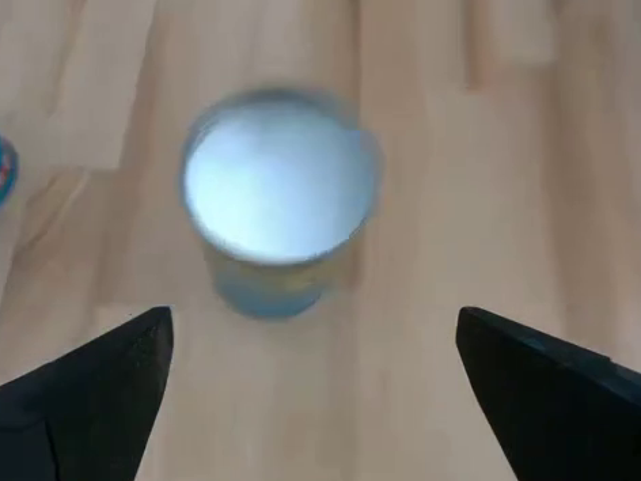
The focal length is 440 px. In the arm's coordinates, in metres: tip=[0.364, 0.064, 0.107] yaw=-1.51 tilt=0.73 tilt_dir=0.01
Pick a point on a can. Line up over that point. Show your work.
Can: pixel (281, 156)
Going straight down, the gripper lands at: (291, 369)
Offset right in the picture: about -0.009 m
Offset up in the picture: about 0.062 m
Picture right, in the arm's axes = (cos(yaw), sin(yaw)) = (cos(-1.51), sin(-1.51)) = (0.061, -0.998)
Picture up, in the arm's axes = (-sin(yaw), cos(yaw)) = (0.998, 0.061)
Move = offset right * picture right + offset up * picture up = -0.009 * (0.061, -0.998) + 0.062 * (0.998, 0.061) = (0.061, 0.013) m
Goal = tip + move = (0.364, 0.064) + (0.061, 0.013) = (0.425, 0.077) m
Length of the move = sqrt(0.061^2 + 0.013^2) = 0.062 m
Lined up before moving (within 0.02 m)? 0.062 >= 0.02, so no
